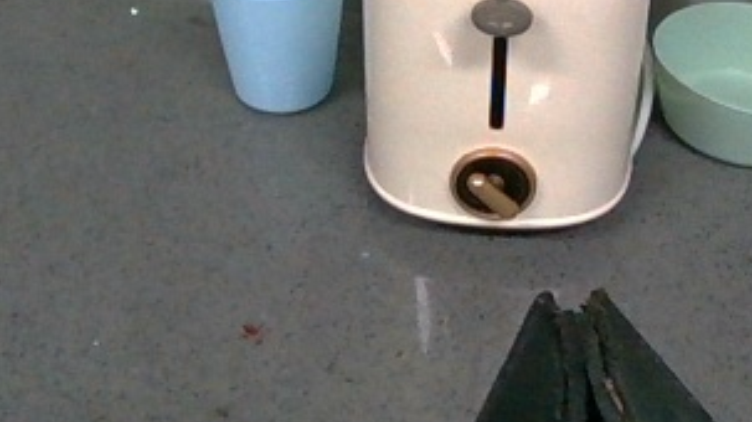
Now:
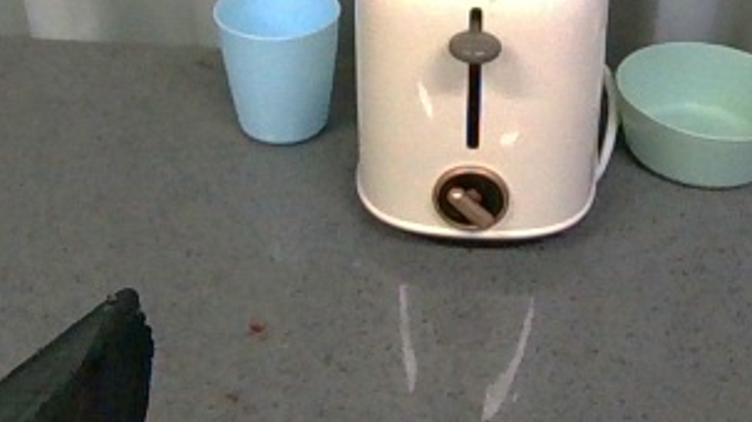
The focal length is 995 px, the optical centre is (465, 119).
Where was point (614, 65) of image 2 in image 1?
[652, 30]
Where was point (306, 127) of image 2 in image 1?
[308, 96]
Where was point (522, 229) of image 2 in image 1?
[550, 218]
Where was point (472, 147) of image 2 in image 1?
[496, 127]
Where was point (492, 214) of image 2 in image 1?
[517, 202]
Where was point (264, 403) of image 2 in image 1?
[258, 420]
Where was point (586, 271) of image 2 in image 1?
[621, 264]
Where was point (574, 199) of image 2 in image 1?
[609, 184]
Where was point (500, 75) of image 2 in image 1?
[528, 46]
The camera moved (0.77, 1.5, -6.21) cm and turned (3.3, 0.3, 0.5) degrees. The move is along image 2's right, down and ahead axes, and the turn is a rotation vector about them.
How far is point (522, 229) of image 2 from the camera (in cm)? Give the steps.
In image 1: (550, 218)
Lens distortion: small
With the camera's turn undone = (550, 218) rotated by (-3.3, -0.3, -0.5) degrees = (546, 275)
Shift in y = 275 − 229 = 46 px
Pixels from centre = 275 − 119 = 156 px
Depth = (focal length × move down − pixels from centre × move ahead) / shift = (995 × 1.5 − 156 × (-6.21)) / 46 = (1492.5 − (-968.76)) / 46 = 2461.26 / 46 = 53.5 cm
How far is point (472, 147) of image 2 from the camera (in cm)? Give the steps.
In image 1: (496, 127)
Lens distortion: small
With the camera's turn undone = (496, 127) rotated by (-3.3, -0.3, -0.5) degrees = (491, 184)
Shift in y = 184 − 147 = 37 px
Pixels from centre = 184 − 119 = 65 px
Depth = (focal length × move down − pixels from centre × move ahead) / shift = (995 × 1.5 − 65 × (-6.21)) / 37 = (1492.5 − (-403.65)) / 37 = 1896.15 / 37 = 51.2 cm
